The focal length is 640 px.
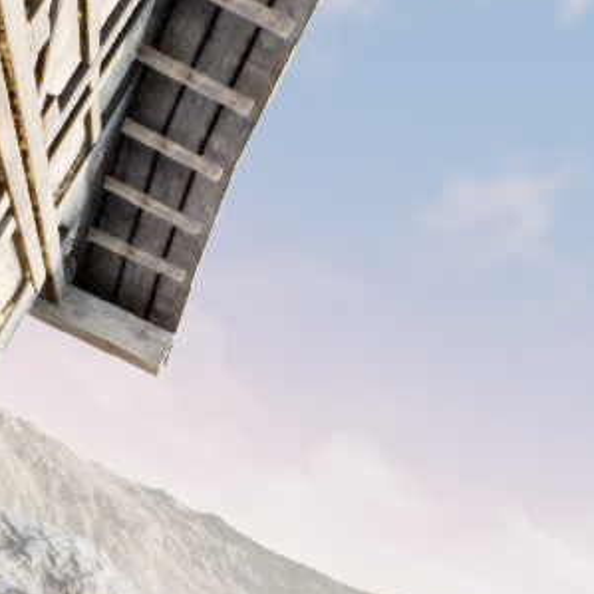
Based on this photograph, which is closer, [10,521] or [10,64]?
[10,64]

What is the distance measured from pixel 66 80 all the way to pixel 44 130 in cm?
34

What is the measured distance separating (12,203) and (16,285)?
0.79m

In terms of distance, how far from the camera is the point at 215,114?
4.03m

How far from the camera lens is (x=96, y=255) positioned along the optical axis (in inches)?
168

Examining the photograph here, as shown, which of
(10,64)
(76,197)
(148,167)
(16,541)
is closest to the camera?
(10,64)

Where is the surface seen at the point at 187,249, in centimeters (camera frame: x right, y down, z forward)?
(-75, -29, 426)

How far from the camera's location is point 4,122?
250 centimetres

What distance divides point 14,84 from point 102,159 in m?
1.67

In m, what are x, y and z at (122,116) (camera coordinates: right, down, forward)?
(-1.08, -1.05, 4.00)

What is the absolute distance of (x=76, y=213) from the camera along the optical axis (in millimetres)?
3977

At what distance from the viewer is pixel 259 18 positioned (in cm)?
389

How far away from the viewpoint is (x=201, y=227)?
13.8ft

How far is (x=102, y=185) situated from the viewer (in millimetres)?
4090

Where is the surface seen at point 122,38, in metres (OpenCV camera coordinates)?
(-0.92, -1.27, 3.45)

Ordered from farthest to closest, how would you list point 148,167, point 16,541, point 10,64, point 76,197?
point 16,541 > point 148,167 > point 76,197 > point 10,64

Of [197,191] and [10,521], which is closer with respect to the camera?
[197,191]

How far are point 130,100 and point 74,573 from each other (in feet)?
128

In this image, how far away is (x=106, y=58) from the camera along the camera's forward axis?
337 cm

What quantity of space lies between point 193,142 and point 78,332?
1431mm

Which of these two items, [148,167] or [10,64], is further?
[148,167]

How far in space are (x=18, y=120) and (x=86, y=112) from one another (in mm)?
779

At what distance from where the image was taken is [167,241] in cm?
424
